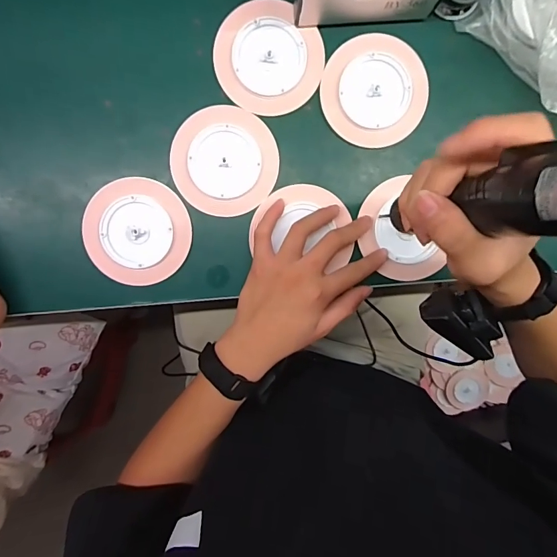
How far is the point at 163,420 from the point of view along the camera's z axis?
1.405 feet

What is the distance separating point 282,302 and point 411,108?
223 millimetres

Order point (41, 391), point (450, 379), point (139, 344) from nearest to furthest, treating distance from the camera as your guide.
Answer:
1. point (41, 391)
2. point (450, 379)
3. point (139, 344)

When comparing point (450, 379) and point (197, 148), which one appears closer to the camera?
point (197, 148)

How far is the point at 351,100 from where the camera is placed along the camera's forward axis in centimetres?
37.9

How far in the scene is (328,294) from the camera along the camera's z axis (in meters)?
0.358

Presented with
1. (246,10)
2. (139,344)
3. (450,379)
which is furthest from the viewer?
(139,344)

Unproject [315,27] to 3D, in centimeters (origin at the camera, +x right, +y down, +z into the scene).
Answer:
(3.5, -23.5, 37.3)

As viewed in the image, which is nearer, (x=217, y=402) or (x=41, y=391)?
(x=217, y=402)

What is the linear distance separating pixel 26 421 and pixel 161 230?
0.394 m

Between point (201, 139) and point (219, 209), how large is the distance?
67 millimetres

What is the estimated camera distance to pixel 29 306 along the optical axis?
39.4cm

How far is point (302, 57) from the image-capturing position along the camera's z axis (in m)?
0.375

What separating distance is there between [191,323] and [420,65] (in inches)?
16.86

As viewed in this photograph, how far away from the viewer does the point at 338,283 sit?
1.186 feet

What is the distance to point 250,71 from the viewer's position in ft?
1.227

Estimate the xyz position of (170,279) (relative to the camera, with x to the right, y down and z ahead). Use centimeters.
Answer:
(-10.6, 0.1, 39.2)

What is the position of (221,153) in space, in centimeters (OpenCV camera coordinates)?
(-5.4, -11.9, 37.9)

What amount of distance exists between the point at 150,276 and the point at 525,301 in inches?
12.63

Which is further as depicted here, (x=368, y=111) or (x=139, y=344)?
(x=139, y=344)

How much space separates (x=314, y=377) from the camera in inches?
17.50

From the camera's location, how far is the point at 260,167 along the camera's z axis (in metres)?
0.385

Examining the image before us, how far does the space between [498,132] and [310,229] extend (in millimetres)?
189
